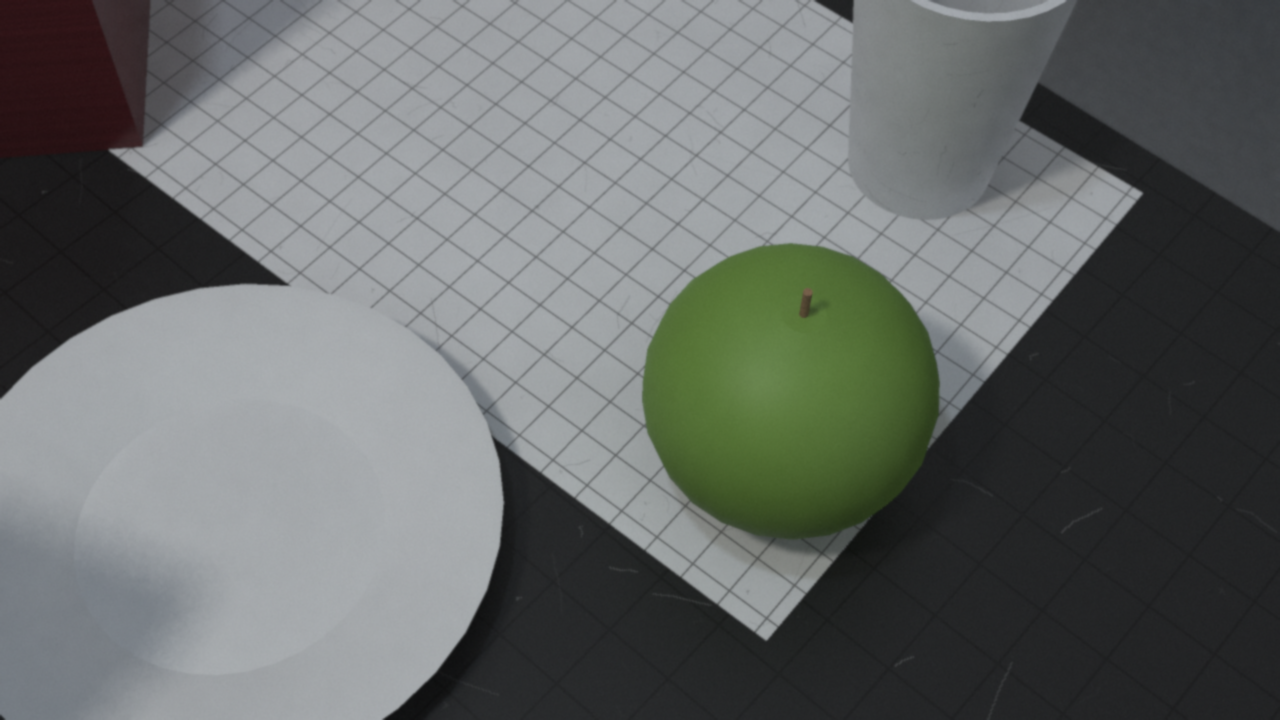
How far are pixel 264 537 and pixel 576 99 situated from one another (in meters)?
0.193

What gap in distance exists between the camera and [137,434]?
509 mm

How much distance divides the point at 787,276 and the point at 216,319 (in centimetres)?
18.1

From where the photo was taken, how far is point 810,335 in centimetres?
44.6

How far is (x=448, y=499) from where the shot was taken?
1.610ft

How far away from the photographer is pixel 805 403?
44.1 cm

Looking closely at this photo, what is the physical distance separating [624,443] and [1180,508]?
0.168 meters

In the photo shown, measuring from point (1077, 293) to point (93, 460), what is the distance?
1.021 feet

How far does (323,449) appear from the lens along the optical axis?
50.8 cm

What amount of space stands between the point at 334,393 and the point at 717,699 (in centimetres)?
14.8

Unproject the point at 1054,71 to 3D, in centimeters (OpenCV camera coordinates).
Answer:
(38.6, -26.9, 158.3)

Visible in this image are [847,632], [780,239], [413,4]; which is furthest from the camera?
[413,4]

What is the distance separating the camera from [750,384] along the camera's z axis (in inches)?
17.47

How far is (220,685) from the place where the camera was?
465 mm

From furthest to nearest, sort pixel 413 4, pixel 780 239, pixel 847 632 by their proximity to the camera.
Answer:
pixel 413 4 > pixel 780 239 > pixel 847 632

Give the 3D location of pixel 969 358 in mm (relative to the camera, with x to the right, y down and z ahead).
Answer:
(104, 0, 535)

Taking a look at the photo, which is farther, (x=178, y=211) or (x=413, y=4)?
(x=413, y=4)

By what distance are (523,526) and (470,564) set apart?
1.12 inches

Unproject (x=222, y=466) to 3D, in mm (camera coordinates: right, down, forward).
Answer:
(-124, 32, 504)

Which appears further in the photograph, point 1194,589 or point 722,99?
point 722,99

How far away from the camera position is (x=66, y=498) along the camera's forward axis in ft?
1.622

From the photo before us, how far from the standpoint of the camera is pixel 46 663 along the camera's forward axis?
0.461m
